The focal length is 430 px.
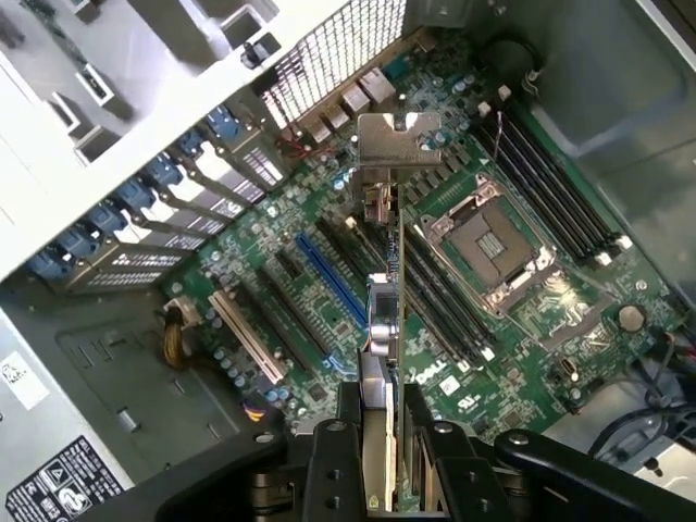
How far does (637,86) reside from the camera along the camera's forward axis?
23.5 cm

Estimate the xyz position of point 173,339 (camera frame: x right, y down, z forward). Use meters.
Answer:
(-0.114, 0.049, 0.281)

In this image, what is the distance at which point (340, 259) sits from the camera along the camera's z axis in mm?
341

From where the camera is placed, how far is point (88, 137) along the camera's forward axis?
329 mm

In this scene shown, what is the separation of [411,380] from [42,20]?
1.373 ft

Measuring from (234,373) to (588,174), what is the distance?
31.7cm

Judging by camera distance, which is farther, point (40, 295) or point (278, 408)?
point (278, 408)

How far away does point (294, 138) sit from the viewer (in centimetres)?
32.0

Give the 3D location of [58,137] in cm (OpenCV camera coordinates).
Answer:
(-25.1, -11.2, 36.8)

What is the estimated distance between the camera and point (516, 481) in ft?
0.31

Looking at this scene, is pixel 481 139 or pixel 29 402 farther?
pixel 481 139

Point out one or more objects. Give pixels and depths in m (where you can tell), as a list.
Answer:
- silver bracket [398, 138]
- motherboard [261, 250]: 0.347 m
- gpu [382, 327]: 0.147 m
- CPU socket [488, 252]: 0.338 m

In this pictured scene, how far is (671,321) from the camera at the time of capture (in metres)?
0.33

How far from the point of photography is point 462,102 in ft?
1.12

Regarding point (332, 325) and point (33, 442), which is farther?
point (332, 325)

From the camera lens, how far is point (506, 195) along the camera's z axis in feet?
1.11

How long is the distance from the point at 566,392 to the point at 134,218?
33.1 centimetres

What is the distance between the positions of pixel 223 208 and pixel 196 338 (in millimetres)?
112
